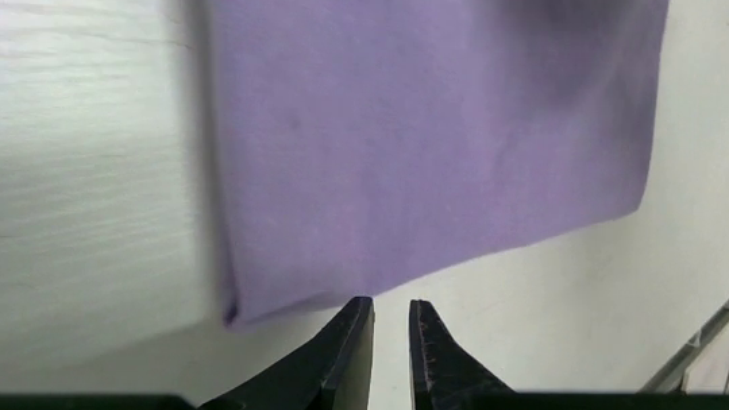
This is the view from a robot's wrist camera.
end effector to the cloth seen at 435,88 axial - 3.1 inches
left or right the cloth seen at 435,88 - Right
